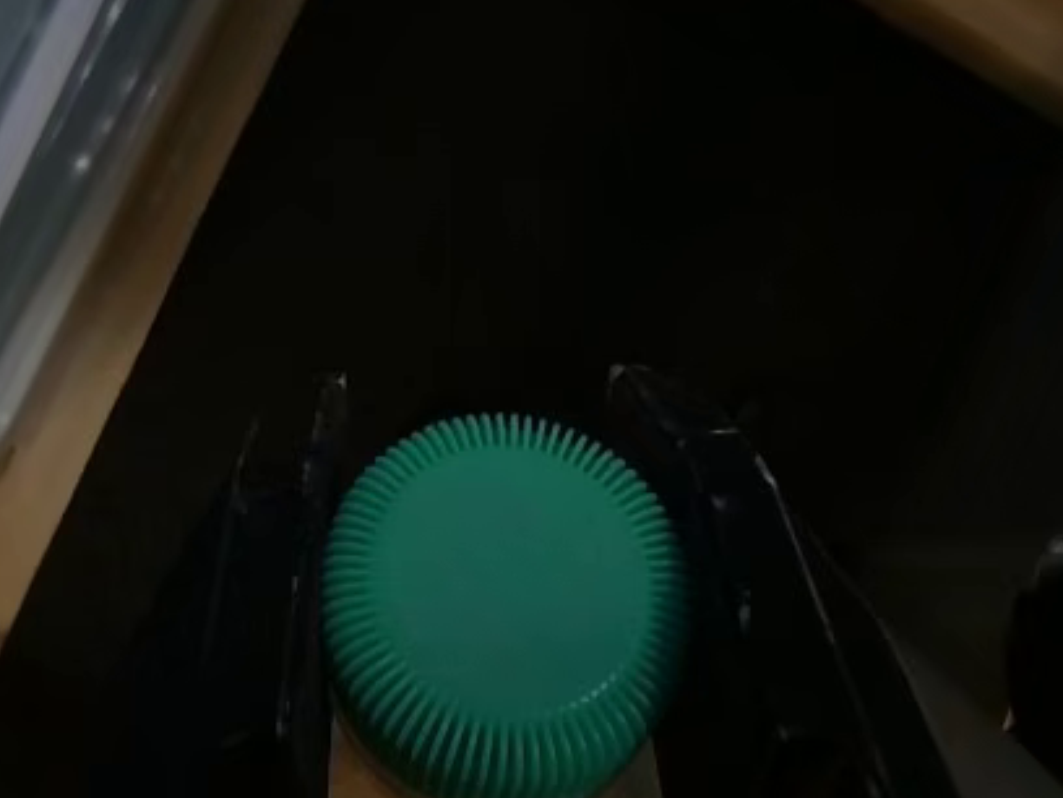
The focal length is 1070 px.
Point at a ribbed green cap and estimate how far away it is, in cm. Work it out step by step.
Position in the image: (506, 598)
Edge pixels: (324, 618), (686, 618)
Size in the image = 686 - 324 = 362 px
Real size ≈ 2.6 cm
Distance from the camera = focal length × real size / size in the image = 1070 × 2.6 / 362 = 7.7 cm
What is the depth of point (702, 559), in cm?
7.8
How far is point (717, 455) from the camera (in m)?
0.085
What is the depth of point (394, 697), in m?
0.072
